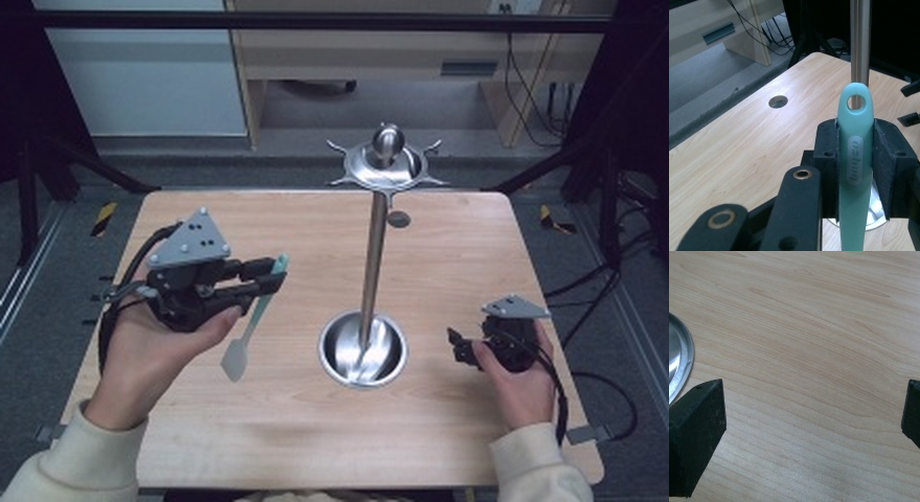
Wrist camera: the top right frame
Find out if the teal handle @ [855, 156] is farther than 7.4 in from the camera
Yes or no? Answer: No
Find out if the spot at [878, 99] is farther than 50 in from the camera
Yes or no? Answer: No
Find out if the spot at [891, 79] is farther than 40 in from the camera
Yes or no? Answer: No
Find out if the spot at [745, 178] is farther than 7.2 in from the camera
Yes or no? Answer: Yes
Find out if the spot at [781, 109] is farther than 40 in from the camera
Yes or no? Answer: No
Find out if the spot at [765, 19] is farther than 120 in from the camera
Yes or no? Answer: No
